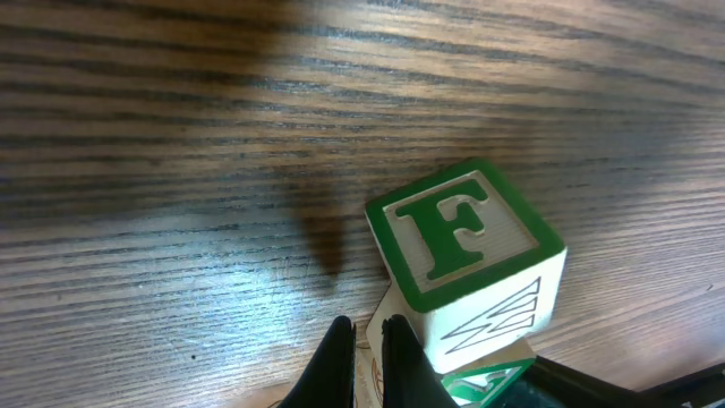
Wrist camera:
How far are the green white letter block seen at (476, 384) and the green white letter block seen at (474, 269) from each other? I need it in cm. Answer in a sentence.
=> I'd say 4.4cm.
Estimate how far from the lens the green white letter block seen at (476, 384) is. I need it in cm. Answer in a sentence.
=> That's 9.4cm.
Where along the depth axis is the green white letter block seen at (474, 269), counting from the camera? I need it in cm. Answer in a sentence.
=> I'd estimate 6.8cm.
